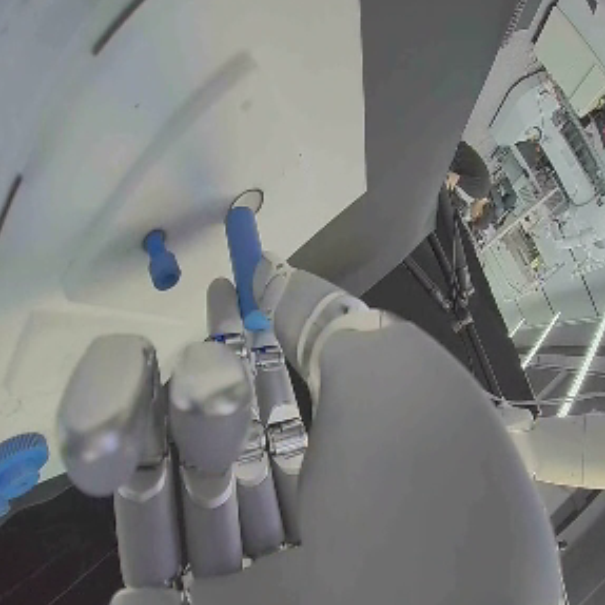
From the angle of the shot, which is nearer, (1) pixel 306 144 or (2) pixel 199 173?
(2) pixel 199 173

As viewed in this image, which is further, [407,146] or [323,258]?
[323,258]

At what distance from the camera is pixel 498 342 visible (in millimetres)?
1170

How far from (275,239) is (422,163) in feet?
0.577

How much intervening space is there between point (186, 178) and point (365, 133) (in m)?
0.119

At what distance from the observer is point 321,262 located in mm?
324

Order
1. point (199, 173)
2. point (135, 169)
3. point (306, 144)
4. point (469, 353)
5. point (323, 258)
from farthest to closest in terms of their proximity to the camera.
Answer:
point (469, 353)
point (323, 258)
point (306, 144)
point (199, 173)
point (135, 169)

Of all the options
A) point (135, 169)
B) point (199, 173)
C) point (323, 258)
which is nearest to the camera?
point (135, 169)

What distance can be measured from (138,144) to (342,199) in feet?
0.563

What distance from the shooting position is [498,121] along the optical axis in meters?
1.905

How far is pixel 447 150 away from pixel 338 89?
0.214 meters

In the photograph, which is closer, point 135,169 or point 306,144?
point 135,169

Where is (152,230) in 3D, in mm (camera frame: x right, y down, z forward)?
(-68, -28, 123)

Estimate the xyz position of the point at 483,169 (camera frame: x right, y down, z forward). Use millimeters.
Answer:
(1290, -848, 1790)

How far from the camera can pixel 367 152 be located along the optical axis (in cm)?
20.1

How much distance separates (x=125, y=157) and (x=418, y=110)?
194 millimetres

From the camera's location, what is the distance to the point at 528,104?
63.95 inches

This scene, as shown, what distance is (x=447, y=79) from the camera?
0.584 feet

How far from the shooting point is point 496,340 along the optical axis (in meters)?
1.169

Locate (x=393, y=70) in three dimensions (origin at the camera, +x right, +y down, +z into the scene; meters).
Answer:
(0.048, -0.110, 0.144)

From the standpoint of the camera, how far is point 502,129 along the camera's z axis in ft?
6.329

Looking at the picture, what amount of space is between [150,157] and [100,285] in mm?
59

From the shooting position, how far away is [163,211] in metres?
0.120
